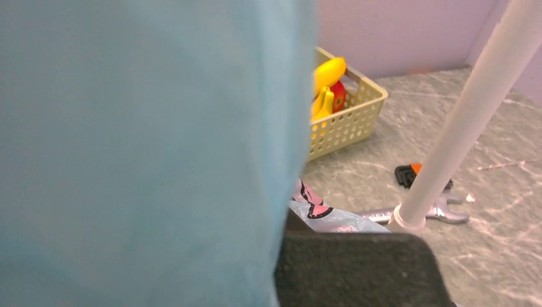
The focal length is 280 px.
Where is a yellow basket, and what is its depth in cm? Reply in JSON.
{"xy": [343, 128], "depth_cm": 40.8}
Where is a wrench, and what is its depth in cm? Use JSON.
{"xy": [441, 210], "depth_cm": 35.2}
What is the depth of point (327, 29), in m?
0.549
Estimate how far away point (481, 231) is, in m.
0.338
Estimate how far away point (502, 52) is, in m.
0.165
